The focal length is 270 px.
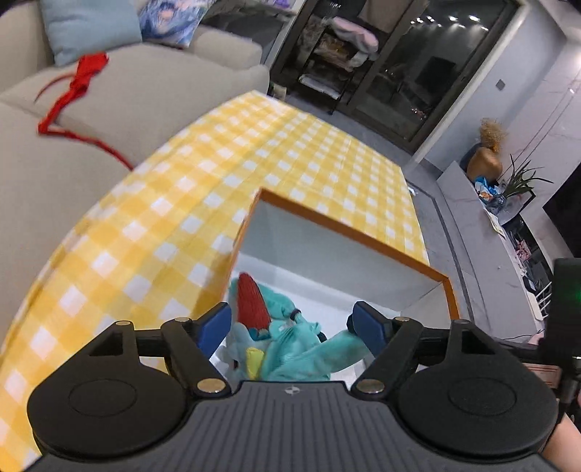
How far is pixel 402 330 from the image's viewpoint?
8.9 centimetres

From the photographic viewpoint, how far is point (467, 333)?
3.10 inches

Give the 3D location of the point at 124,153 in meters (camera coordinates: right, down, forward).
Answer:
(-0.300, -0.162, 0.403)

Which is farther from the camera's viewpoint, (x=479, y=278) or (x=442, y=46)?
(x=442, y=46)

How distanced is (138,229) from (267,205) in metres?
0.174

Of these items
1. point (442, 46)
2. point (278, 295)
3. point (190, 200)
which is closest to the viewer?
point (278, 295)

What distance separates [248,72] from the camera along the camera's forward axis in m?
0.930

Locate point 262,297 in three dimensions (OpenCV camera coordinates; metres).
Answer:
(-0.032, 0.061, 0.296)

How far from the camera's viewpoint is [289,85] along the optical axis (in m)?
2.169

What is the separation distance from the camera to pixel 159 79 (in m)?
0.578

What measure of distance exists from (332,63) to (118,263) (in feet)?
7.353

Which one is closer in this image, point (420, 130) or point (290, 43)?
point (290, 43)

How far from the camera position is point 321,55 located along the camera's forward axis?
5.986ft

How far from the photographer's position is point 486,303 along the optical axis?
4.441 ft

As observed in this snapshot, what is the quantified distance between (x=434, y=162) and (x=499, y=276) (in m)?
1.502

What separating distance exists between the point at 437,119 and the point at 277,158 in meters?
2.441

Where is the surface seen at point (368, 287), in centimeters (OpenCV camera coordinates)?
(11.0, 6.4, 37.6)

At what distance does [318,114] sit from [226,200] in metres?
1.929

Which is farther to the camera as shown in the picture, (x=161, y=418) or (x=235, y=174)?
(x=235, y=174)

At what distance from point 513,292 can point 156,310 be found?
1737 millimetres

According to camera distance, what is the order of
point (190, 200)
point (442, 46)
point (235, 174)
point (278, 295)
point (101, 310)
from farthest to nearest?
1. point (442, 46)
2. point (235, 174)
3. point (190, 200)
4. point (278, 295)
5. point (101, 310)

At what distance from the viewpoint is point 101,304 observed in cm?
23.3

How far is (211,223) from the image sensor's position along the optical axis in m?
0.369
